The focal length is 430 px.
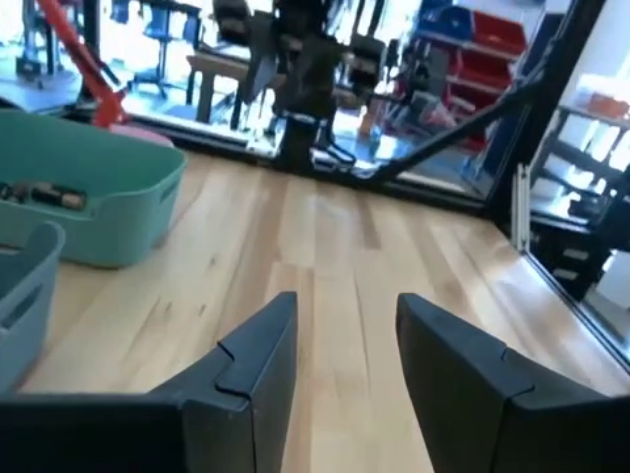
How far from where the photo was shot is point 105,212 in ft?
1.083

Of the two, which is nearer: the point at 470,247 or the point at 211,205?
the point at 211,205

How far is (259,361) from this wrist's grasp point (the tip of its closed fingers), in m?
0.045

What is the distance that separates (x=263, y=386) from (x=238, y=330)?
0.019 m

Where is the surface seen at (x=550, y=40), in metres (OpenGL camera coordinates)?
(0.356, 0.296, -0.643)

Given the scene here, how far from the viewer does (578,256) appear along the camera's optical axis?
763mm

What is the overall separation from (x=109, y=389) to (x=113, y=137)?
0.288 m

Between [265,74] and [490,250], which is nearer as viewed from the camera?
[265,74]

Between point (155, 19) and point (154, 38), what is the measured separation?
13.3 cm

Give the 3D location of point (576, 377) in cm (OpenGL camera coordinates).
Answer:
(22.3, -12.0, -35.9)

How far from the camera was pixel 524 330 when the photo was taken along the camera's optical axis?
1.335 feet

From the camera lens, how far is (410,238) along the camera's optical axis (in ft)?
1.725

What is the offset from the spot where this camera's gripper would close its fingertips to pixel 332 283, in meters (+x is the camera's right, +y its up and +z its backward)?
(0.007, -0.023, -0.287)

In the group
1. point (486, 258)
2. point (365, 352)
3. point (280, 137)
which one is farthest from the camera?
point (280, 137)

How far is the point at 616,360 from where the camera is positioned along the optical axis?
15.77 inches

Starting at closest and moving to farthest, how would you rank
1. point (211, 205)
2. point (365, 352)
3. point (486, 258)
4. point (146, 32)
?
point (365, 352) → point (211, 205) → point (486, 258) → point (146, 32)

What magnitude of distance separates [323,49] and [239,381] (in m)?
0.396

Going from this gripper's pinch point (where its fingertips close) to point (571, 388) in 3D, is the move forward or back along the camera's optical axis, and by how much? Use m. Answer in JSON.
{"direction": "back", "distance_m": 0.049}

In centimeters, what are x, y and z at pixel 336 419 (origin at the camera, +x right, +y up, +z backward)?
(1.3, -11.4, -26.2)

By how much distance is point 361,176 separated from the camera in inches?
26.62

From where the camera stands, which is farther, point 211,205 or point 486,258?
point 486,258

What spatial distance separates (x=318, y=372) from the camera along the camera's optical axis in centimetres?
29.4

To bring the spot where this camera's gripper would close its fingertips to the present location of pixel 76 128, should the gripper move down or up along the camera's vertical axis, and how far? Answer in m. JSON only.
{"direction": "up", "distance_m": 0.132}

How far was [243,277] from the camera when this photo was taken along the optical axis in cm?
37.0

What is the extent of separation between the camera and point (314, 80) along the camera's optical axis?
0.432 m

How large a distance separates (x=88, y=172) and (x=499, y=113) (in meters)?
0.607

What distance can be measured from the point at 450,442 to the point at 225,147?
615 mm
